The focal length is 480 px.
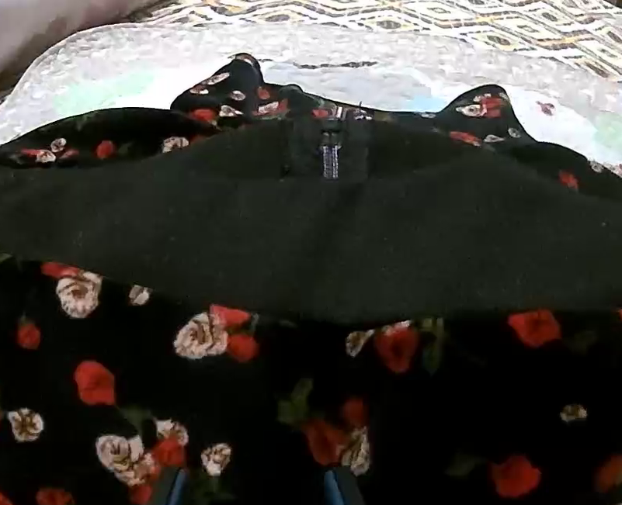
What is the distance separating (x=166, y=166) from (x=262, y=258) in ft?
0.214

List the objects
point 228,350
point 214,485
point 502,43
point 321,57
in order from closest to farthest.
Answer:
point 214,485
point 228,350
point 321,57
point 502,43

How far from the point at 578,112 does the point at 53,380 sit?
400mm

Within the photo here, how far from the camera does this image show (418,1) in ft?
2.021

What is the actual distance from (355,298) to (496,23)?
23.50 inches

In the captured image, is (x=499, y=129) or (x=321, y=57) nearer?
(x=499, y=129)

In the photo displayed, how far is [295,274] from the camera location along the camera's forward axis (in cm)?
14.1

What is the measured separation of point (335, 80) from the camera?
0.347 meters

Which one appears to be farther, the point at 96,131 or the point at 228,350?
the point at 96,131

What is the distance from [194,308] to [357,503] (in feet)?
0.235

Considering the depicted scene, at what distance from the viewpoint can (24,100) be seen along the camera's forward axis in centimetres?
36.9

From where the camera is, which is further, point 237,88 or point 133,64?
point 133,64

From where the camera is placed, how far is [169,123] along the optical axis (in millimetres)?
236

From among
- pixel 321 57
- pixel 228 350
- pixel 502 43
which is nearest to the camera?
pixel 228 350

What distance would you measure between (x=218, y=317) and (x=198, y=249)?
27mm

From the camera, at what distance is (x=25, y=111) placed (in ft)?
1.139

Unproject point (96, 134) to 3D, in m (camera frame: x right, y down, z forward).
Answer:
(-0.118, -0.072, 0.246)

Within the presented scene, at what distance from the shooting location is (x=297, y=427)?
113 millimetres

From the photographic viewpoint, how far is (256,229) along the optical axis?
15.3cm

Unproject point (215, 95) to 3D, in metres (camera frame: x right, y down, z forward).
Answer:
(-0.050, -0.089, 0.251)

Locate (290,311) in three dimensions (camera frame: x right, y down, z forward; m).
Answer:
(-0.006, 0.016, 0.132)

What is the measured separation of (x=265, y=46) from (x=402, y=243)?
1.096 ft

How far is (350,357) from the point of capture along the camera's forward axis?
0.123m
